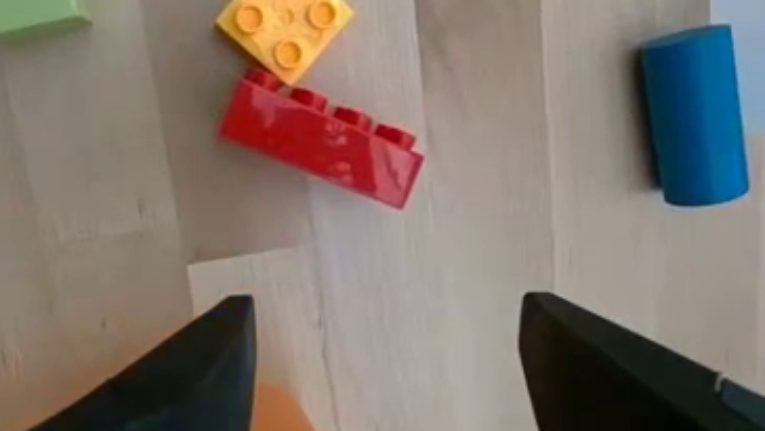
<question>to point at the blue cylinder at (698, 112) how must the gripper move in left right and up down
1) left 121 mm; up 8 mm
2) right 121 mm; up 8 mm</question>
<answer>2</answer>
<question>does the gripper need to shift right to line up with the yellow square block at (284, 15)
1) Yes
2) No</question>
<answer>2</answer>
<question>I need to line up with the red block at (318, 139). How far sideways?</question>
<answer>Left 14 mm</answer>
<question>If the end effector travels 300 mm straight along where it's pointed, does it stop short of the yellow square block at (284, 15)?
1) Yes
2) No</question>
<answer>2</answer>
<question>How far above or below the gripper's pointing line does the red block at (318, 139) sit in the in-hand camera?</question>
<answer>Up 5 mm</answer>
